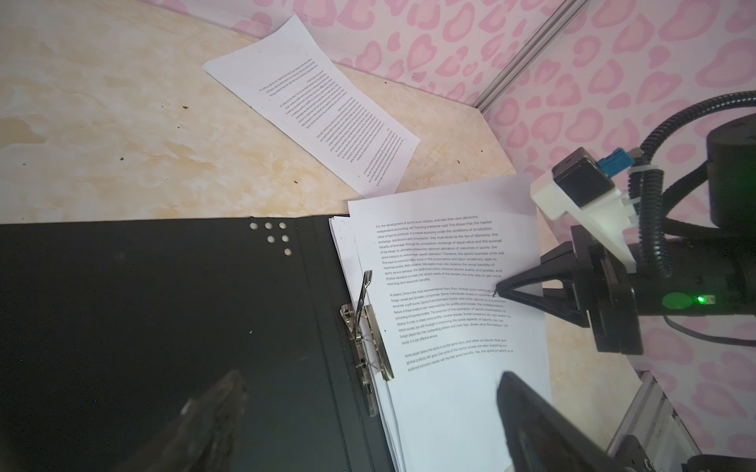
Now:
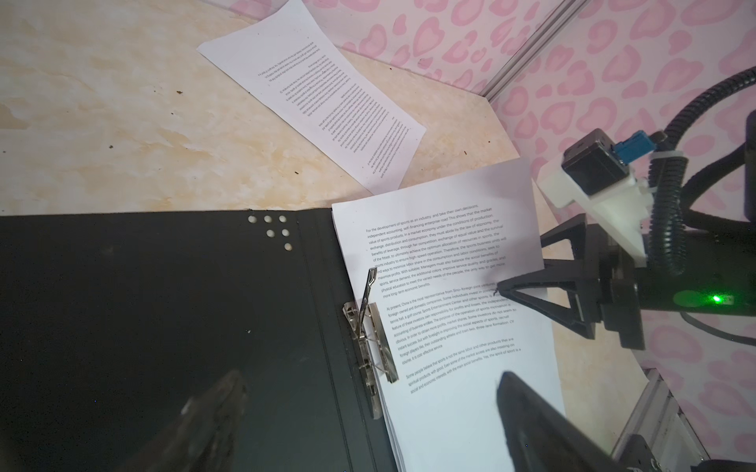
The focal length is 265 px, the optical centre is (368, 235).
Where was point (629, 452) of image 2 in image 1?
[622, 452]
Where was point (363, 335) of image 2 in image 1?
[359, 336]
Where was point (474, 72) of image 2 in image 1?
[466, 85]
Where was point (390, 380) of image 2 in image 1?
[385, 378]
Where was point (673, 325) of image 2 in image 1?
[665, 328]
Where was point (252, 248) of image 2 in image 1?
[254, 253]
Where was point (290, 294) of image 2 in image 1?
[289, 297]
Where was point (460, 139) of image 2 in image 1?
[453, 148]
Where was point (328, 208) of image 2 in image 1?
[326, 215]
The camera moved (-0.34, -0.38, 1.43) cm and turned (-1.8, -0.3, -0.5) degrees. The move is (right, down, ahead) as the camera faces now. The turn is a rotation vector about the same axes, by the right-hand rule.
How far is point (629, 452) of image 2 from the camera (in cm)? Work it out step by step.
Match in image 1: (622, 452)
Lens distortion: small, but non-square pixels can throw off triangulation
Depth by eye ≈ 38.4 cm
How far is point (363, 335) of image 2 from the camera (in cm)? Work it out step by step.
Match in image 1: (359, 336)
Lens distortion: small
Corrected for the turn = (359, 336) rotated by (1.8, 0.3, 0.5) degrees = (360, 326)
Disparity in y = 326 - 335 = -9 px, too small to triangulate
Depth by eye ≈ 25.4 cm
